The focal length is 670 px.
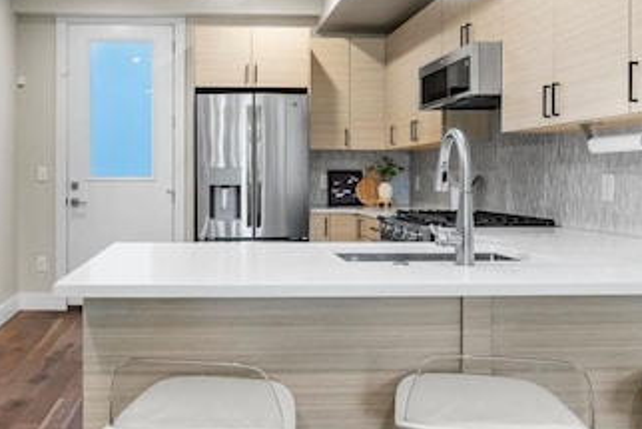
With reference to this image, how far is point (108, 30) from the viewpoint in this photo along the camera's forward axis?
17.4 ft

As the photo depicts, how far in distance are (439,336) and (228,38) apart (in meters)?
3.66

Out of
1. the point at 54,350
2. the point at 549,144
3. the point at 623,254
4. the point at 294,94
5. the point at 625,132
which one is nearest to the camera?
the point at 623,254

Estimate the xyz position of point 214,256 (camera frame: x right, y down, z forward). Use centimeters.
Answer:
(-33, 13, 202)

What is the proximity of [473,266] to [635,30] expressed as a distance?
1.00 meters

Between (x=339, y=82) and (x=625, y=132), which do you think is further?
(x=339, y=82)

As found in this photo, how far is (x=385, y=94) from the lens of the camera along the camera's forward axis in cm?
519

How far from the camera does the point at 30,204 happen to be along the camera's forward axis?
528cm

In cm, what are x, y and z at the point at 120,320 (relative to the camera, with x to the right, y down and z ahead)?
(-51, 27, 165)

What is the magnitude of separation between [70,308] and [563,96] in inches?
164

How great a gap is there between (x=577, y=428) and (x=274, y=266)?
0.79 meters

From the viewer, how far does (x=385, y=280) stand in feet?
5.31

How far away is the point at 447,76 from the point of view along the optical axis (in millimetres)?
3558

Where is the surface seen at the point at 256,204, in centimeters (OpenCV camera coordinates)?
(-48, -8, 485)

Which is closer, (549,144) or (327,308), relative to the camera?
(327,308)

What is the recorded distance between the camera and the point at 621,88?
236 cm

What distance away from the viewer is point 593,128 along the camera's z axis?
3.06 metres

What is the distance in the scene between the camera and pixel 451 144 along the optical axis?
2.04 meters

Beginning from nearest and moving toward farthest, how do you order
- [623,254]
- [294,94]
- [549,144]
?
[623,254]
[549,144]
[294,94]

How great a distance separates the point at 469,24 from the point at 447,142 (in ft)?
5.90

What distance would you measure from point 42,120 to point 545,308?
4622 mm

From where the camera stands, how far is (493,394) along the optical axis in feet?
5.16
